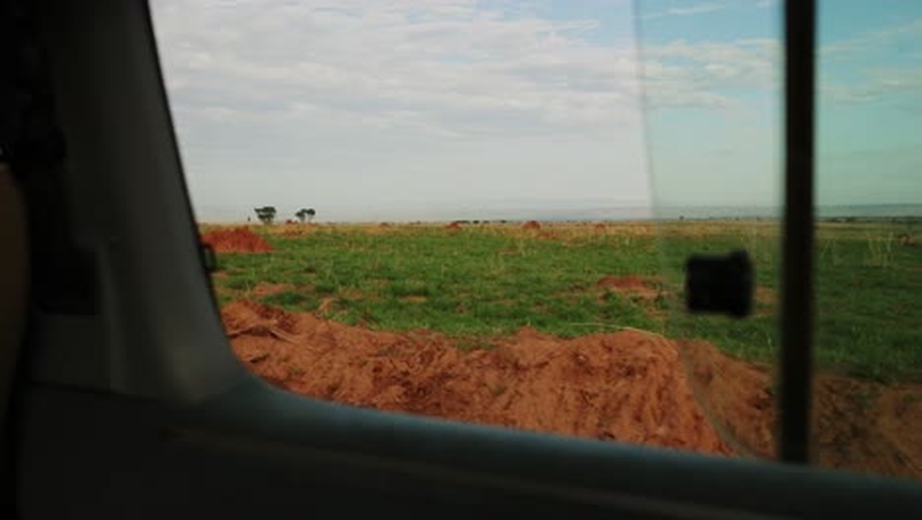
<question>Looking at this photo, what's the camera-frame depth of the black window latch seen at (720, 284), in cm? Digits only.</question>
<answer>91.1</answer>
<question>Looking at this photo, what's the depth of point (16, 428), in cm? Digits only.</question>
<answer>112.5</answer>
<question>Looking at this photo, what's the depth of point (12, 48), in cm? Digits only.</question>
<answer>109.2</answer>
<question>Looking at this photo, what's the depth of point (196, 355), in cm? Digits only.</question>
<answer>113.1</answer>
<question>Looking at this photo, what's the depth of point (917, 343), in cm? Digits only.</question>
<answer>92.1</answer>
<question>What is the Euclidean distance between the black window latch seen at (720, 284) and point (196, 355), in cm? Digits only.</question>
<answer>45.6</answer>
